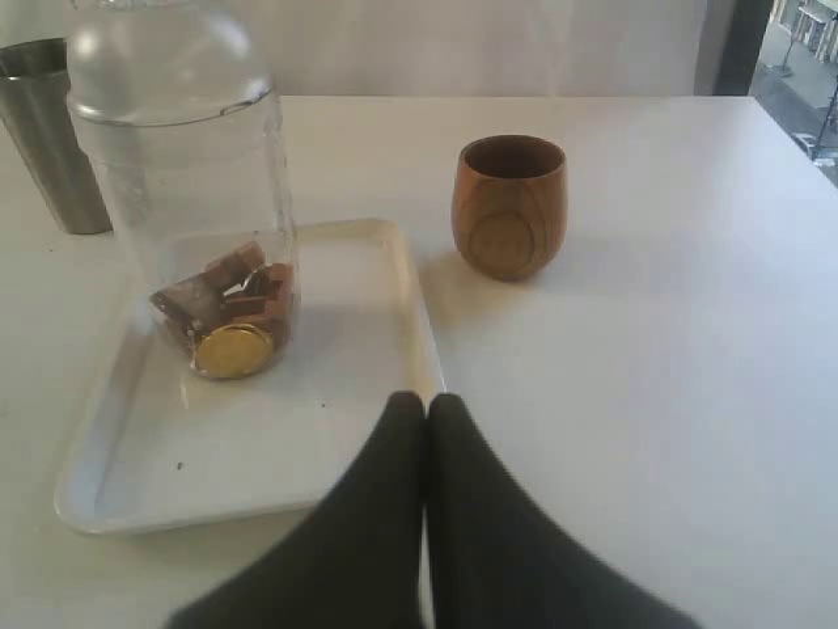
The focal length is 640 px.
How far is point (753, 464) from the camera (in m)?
0.32
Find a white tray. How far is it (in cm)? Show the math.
Pixel: (176, 448)
Edges: (81, 423), (431, 333)
Size in the image = √((431 - 81)² + (423 - 333)²) = 361 px
Actual size ≈ 19.5 cm
Depth = focal length × actual size / size in the image = 640 × 19.5 / 361 = 34.6 cm
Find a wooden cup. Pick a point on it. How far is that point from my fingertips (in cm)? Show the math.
Where the fingertips would meet: pixel (425, 467), depth ≈ 12.0 cm
Wooden cup: pixel (511, 189), depth ≈ 40.4 cm
Ahead = object depth - fingertip depth = 40.4 - 12.0 = 28.4 cm
Right of the fingertips ≈ 5.7 cm
Down from the fingertips ≈ -9.4 cm
Distance = √(ahead² + right² + down²) = √(28.4² + 5.7² + (-9.4)²) = 30.5 cm
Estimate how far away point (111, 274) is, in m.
0.47
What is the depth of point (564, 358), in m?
0.39
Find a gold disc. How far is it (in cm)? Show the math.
Pixel: (237, 350)
Edges: (197, 351), (271, 351)
Size in the image = 271 - 197 = 74 px
Actual size ≈ 4.0 cm
Depth = focal length × actual size / size in the image = 640 × 4.0 / 74 = 34.6 cm
